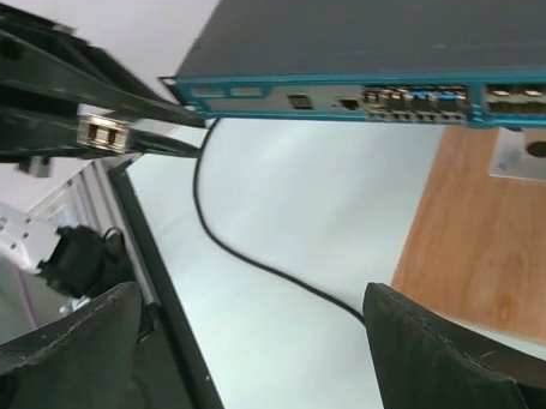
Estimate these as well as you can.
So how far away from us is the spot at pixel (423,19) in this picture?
10.2 inches.
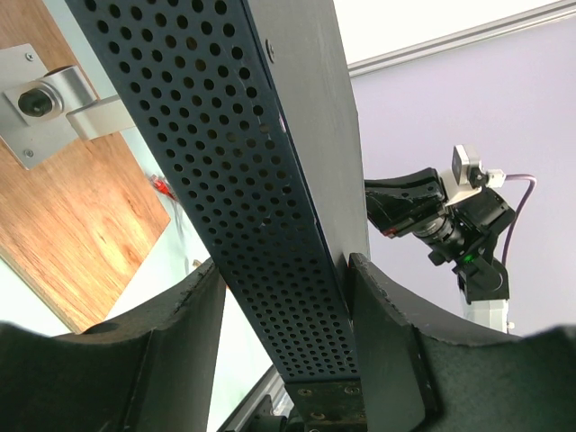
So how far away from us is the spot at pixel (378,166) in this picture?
36.4 inches.
